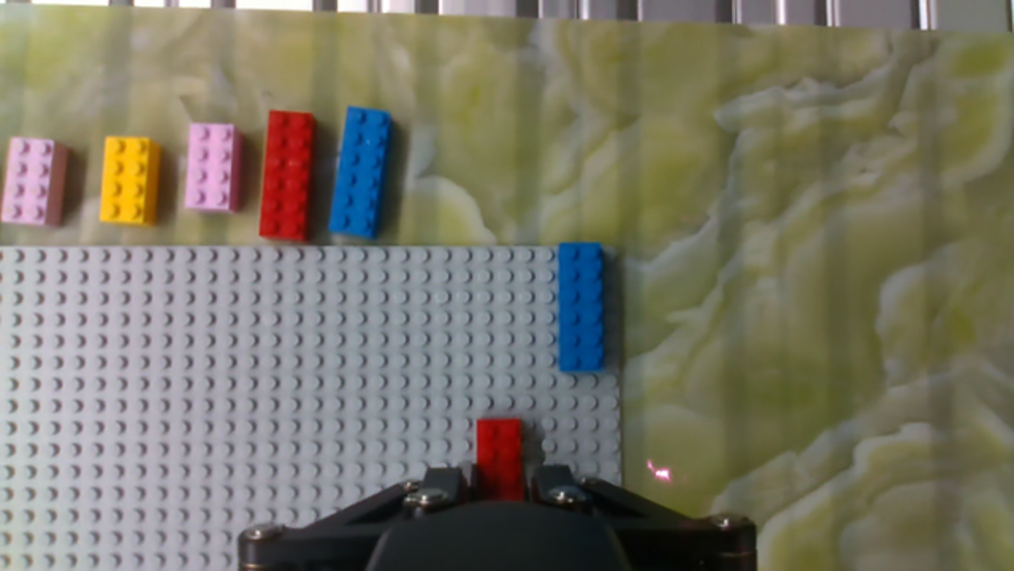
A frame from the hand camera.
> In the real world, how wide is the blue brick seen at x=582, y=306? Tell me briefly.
Best guess: 1.6 cm.
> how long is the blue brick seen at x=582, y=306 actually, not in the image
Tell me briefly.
My estimate is 4.7 cm.
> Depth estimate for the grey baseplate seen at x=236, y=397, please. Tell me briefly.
Its depth is about 26.6 cm.
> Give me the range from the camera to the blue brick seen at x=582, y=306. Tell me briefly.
It's roughly 26.4 cm from the lens.
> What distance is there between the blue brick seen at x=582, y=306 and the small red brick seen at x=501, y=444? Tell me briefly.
Just about 5.8 cm.
